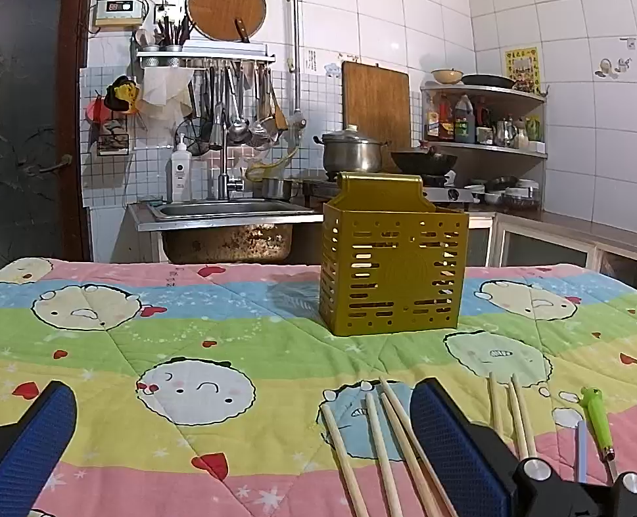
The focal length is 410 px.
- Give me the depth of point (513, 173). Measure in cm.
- 222.5 centimetres
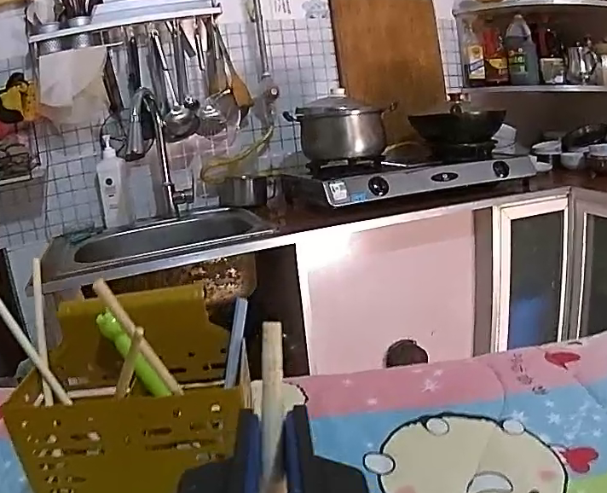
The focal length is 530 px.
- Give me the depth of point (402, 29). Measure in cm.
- 180.0 centimetres
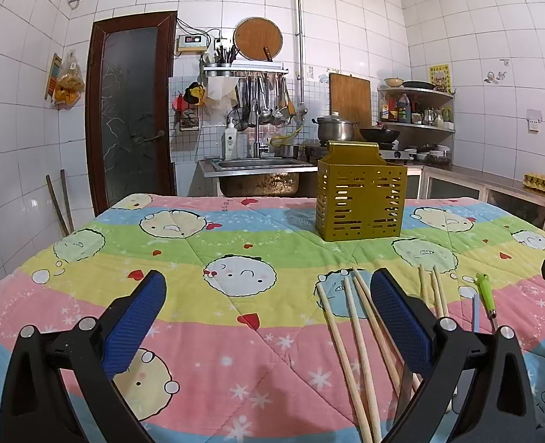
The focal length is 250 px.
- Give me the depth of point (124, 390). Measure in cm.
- 13.5 centimetres
